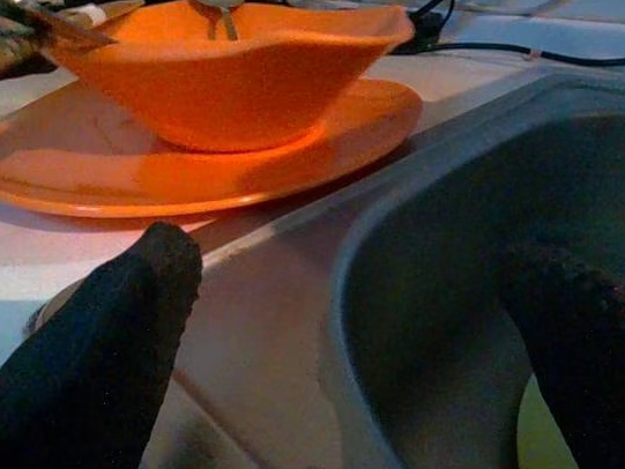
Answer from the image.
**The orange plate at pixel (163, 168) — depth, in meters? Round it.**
0.22 meters

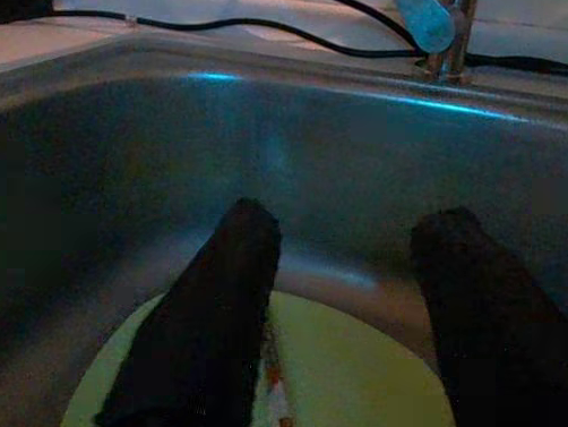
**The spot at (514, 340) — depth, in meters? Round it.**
0.06 meters

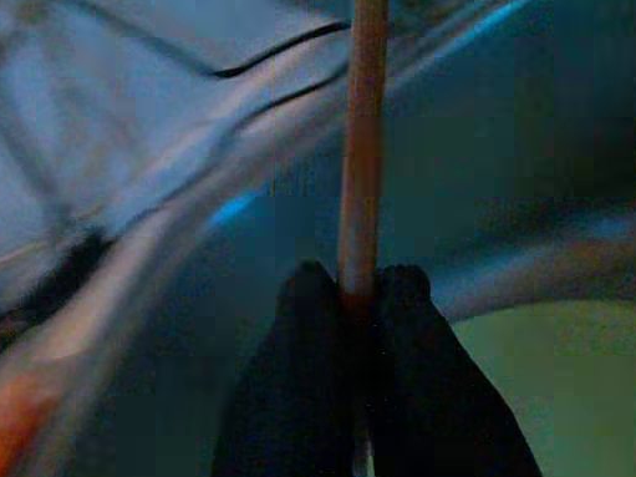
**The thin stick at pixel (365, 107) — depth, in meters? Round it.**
0.10 meters

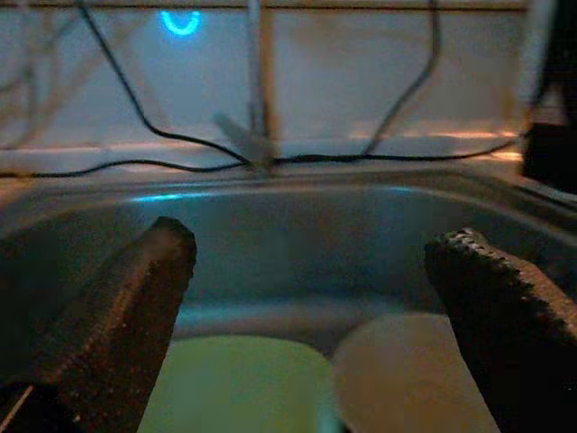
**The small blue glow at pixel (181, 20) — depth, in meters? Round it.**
0.40 meters

